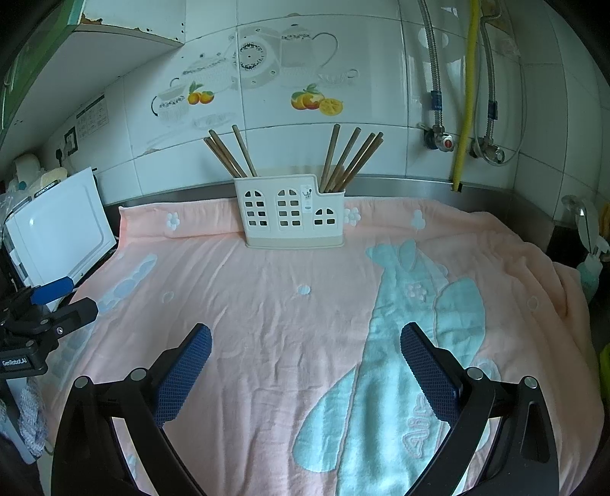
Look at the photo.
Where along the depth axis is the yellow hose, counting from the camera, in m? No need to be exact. About 0.41 meters.
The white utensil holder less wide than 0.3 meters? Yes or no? Yes.
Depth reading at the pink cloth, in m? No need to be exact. About 0.27 meters.
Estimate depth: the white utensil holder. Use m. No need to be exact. About 0.41 meters.
